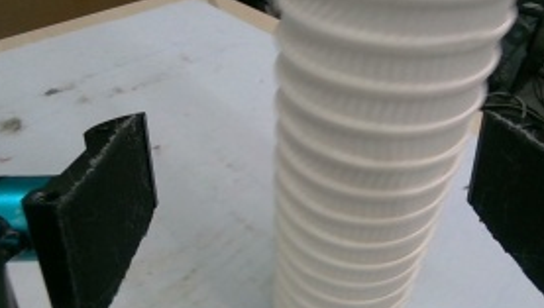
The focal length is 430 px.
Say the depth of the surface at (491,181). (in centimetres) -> 9.9 cm.
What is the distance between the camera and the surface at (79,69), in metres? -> 0.518 m.
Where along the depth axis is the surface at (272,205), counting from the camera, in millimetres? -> 351 mm.
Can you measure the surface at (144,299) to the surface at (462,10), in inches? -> 10.1 in.
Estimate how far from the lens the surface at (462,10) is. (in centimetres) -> 11.9 cm.
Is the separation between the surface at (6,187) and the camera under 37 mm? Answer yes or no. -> No.
